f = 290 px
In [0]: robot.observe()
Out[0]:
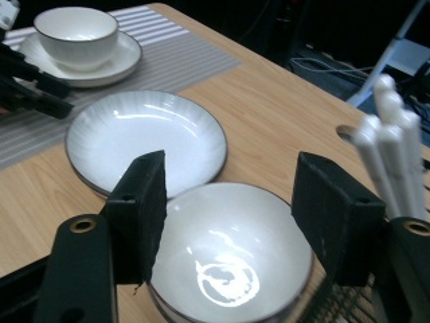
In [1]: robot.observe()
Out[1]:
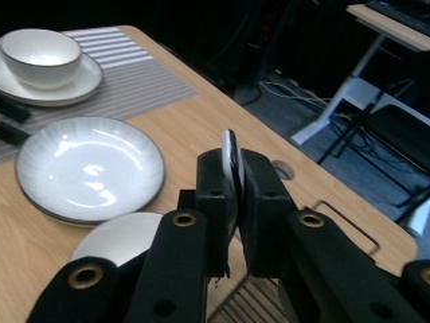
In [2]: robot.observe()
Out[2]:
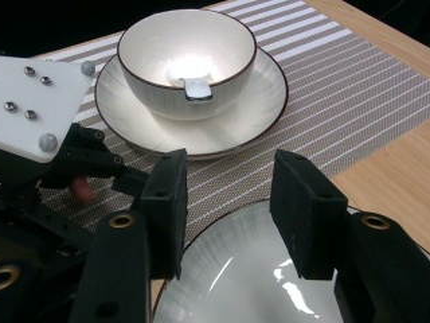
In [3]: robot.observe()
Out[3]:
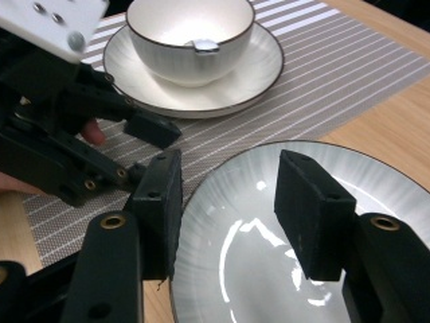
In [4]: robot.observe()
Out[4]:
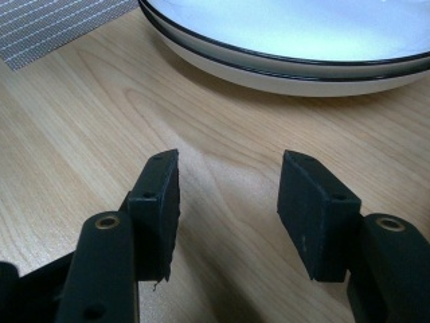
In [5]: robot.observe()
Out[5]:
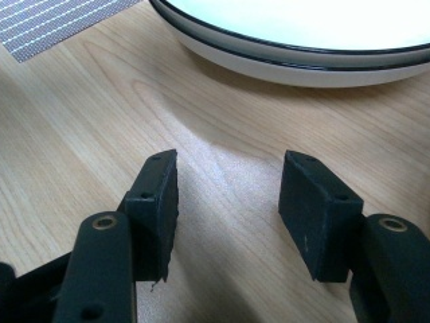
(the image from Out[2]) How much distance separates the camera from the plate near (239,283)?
approx. 18.6 centimeters
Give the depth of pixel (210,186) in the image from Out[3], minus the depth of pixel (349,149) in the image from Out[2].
-8.3 centimeters
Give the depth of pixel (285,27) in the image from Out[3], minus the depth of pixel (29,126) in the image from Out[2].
28.3 centimeters
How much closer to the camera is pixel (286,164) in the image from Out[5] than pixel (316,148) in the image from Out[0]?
34.2 centimeters
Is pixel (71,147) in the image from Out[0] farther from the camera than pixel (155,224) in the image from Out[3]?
yes
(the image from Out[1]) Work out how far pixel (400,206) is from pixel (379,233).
approx. 130.7 centimeters
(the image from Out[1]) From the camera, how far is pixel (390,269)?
approx. 45.3 centimeters
